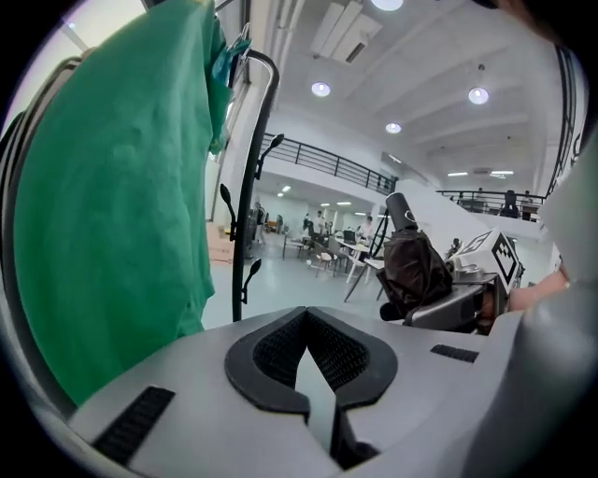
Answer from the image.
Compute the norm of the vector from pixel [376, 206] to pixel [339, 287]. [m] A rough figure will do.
4.6 m

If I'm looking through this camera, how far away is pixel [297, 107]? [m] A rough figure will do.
3.7 m

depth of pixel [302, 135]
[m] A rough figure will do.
4.3 m

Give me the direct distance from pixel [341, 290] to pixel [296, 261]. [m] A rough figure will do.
1.5 m

